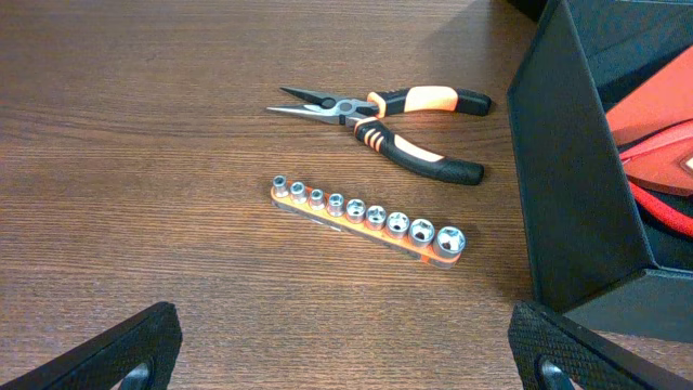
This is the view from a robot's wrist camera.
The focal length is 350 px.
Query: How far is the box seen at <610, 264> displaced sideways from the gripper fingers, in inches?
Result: The sideways correction needed to align the end effector with the box seen at <610, 264> is 4.1 in to the right.
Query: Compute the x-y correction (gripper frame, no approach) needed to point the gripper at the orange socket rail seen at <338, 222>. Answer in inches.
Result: The sideways and vertical offset from the gripper's axis to the orange socket rail seen at <338, 222> is 0.2 in to the left and 1.4 in down.
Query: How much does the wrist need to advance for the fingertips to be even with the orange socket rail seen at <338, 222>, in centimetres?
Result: Counting only the direction the gripper points, the orange socket rail seen at <338, 222> is ahead of the jaw tips by 11.4 cm.
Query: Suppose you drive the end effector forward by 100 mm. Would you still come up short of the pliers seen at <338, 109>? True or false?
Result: True
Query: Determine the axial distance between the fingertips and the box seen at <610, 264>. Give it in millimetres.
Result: Along the tool axis, the box seen at <610, 264> sits beyond the tool tip by 41 mm.
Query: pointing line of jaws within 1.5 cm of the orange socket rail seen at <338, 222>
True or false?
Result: False
